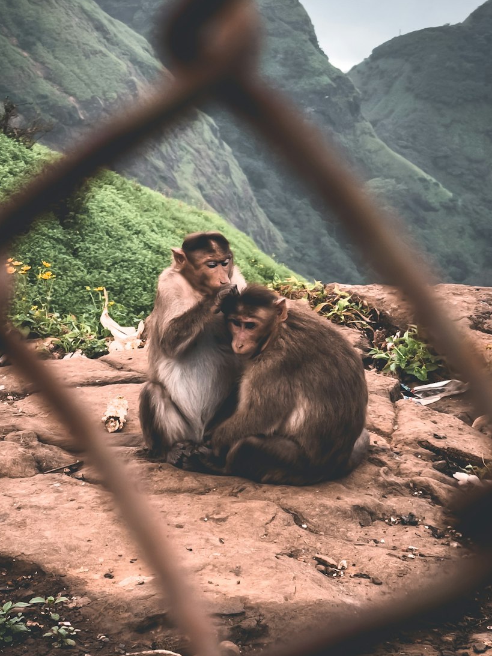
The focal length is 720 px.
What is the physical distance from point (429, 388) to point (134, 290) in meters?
4.75

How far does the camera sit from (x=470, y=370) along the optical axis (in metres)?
0.81

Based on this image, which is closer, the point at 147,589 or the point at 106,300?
the point at 147,589

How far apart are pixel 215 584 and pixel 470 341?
228 cm

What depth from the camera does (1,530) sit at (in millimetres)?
3247

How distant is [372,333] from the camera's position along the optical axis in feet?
23.7

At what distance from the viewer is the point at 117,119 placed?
725 millimetres

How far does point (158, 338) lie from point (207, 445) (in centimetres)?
72

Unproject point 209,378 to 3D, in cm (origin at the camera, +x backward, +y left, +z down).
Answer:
(-453, 23, 32)

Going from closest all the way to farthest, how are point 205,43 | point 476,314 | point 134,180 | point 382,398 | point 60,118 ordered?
point 205,43 → point 382,398 → point 476,314 → point 134,180 → point 60,118

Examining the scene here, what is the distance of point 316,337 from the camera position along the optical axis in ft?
13.3

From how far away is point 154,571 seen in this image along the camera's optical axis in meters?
1.19

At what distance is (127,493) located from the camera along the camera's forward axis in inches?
42.9

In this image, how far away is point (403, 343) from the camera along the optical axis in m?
6.77

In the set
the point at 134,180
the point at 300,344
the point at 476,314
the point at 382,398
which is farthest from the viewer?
the point at 134,180

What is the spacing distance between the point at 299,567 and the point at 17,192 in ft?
8.60

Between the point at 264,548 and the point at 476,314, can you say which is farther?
the point at 476,314

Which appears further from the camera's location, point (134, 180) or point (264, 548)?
point (134, 180)

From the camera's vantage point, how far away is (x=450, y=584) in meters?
1.01

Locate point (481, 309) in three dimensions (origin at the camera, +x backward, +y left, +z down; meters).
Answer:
(-7.03, -2.28, -0.18)

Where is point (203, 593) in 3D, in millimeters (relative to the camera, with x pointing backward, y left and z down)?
(-2785, 163, 1027)

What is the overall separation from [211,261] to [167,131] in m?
3.30

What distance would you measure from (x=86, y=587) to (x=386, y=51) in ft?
192
